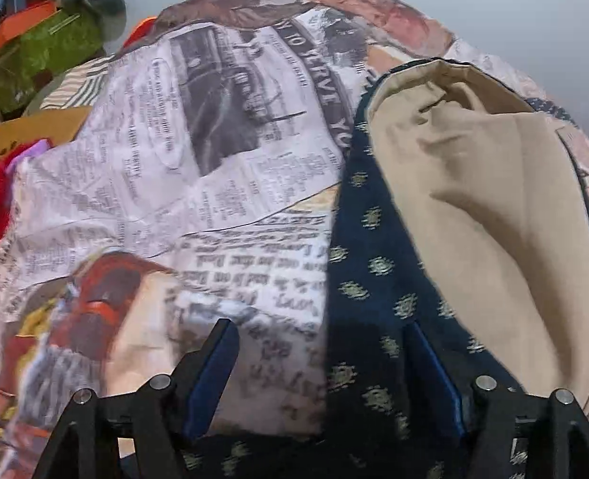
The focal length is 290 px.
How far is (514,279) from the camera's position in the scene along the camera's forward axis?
114mm

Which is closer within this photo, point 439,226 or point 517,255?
point 517,255

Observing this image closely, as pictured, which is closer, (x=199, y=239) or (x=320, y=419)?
(x=320, y=419)

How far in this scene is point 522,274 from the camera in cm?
11.2

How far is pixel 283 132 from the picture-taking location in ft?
0.711

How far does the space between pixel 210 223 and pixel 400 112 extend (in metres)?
0.155

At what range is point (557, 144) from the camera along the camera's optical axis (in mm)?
105

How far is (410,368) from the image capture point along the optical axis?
0.310 feet

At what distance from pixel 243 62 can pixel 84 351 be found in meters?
0.254

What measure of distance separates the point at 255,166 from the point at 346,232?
0.101 metres

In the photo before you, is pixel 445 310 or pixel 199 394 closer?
pixel 199 394

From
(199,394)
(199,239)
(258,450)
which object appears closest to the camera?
(199,394)

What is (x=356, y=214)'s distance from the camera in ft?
0.467

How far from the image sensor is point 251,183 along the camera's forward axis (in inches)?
8.11

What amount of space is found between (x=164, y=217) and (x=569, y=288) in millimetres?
250

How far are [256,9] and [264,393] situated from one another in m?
0.367

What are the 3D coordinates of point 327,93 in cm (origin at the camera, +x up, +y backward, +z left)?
(12.5, -22.7, -2.6)

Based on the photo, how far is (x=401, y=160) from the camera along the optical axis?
0.165m

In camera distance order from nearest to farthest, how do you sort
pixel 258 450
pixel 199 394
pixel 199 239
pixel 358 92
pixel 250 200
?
pixel 199 394, pixel 258 450, pixel 199 239, pixel 250 200, pixel 358 92

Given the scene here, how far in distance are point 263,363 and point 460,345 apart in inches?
3.14

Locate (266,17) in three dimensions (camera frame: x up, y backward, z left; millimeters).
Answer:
(248, -257, 38)

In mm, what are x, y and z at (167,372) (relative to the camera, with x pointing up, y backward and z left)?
(-61, -119, 62)

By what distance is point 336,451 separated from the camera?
0.091 meters
